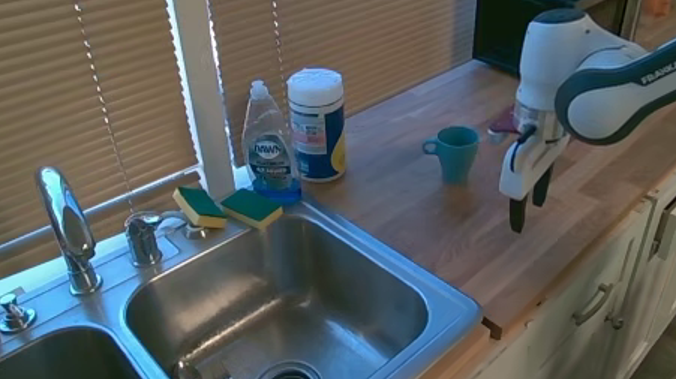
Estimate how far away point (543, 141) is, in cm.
88.2
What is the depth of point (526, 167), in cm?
85.4
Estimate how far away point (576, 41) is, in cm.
80.0
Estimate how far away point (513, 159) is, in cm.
84.4
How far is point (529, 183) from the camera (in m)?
0.891
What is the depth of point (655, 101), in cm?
69.5
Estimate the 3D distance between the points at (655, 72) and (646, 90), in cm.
2.3
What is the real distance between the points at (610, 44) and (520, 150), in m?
0.184
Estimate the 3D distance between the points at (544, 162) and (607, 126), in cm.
20.4
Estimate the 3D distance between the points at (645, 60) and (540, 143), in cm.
21.8
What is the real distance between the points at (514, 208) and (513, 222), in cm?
3.2
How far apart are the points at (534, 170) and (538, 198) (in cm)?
14.9
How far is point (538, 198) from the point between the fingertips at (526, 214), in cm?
4.2
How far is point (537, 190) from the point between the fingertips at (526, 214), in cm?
4.7
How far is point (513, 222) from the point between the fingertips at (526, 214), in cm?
5.1
